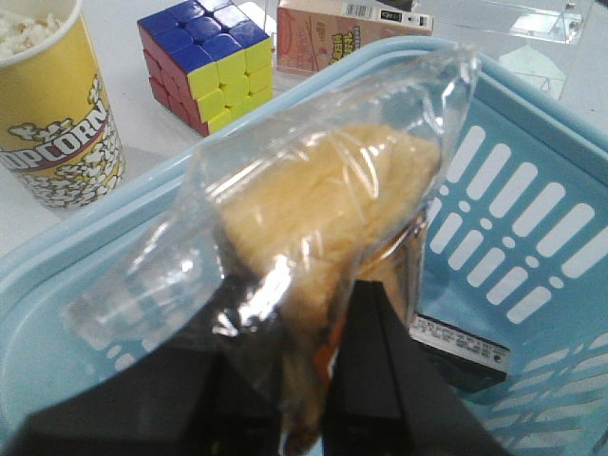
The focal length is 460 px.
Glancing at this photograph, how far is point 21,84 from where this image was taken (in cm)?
29.3

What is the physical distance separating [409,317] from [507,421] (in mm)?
167

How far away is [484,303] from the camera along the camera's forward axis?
0.372m

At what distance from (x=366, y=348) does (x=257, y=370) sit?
0.070 feet

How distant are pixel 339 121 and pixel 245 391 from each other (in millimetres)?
91

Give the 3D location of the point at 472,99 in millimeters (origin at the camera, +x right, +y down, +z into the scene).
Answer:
(102, -66, 286)

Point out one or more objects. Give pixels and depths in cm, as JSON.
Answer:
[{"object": "bread", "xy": [323, 210], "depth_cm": 11.7}, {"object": "yellow popcorn cup", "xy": [52, 114], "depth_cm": 32.6}, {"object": "pink carton", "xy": [342, 32], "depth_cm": 47.0}]

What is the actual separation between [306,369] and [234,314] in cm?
1.8

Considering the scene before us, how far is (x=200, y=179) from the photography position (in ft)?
0.469

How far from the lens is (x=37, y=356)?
21.0 centimetres

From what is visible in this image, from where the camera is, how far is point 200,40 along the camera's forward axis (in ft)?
1.376

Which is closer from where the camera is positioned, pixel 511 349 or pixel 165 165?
pixel 165 165

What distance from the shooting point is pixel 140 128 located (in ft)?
1.573

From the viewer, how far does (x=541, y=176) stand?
0.278 m

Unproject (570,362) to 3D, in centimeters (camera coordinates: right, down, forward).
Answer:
(15.7, 9.2, 27.8)

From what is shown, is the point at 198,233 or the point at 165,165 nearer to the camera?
the point at 198,233

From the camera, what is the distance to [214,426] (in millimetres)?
79

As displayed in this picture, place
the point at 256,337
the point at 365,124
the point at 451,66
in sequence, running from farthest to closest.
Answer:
the point at 451,66
the point at 365,124
the point at 256,337
